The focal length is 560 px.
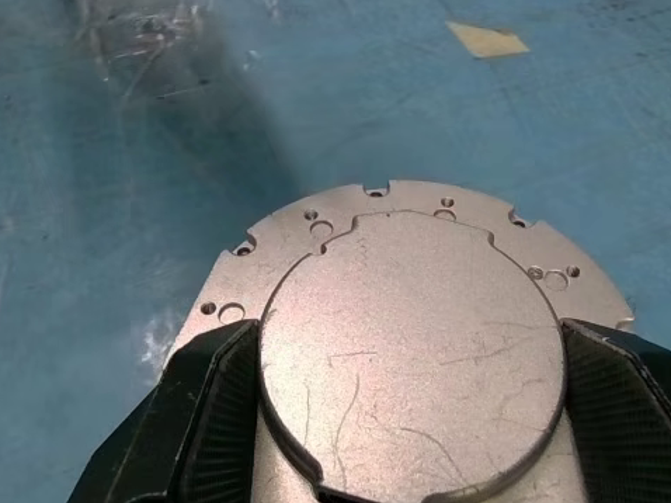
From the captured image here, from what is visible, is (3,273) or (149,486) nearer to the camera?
(149,486)

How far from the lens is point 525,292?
0.103 m

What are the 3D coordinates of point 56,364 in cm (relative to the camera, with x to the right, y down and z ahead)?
(-7.3, 3.0, 14.5)

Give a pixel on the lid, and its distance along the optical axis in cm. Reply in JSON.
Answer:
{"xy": [412, 347], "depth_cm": 9.6}

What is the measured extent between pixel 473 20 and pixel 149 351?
196 millimetres

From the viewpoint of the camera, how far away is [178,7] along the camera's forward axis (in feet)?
0.809

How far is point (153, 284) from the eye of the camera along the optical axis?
0.160m

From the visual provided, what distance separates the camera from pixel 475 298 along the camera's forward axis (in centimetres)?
10.2

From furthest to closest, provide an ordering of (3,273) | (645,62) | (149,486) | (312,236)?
(645,62) > (3,273) > (312,236) > (149,486)

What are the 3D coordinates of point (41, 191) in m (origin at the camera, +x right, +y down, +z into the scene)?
(-0.094, -0.019, 0.181)

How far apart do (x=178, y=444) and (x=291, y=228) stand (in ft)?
0.208

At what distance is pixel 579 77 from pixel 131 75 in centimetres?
17.7

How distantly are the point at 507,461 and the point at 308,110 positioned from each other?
154 mm

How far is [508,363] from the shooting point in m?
0.094

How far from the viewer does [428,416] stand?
8.8 cm

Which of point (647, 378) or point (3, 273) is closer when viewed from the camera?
point (647, 378)

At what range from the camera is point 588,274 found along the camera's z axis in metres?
0.113

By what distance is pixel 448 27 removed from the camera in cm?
24.3
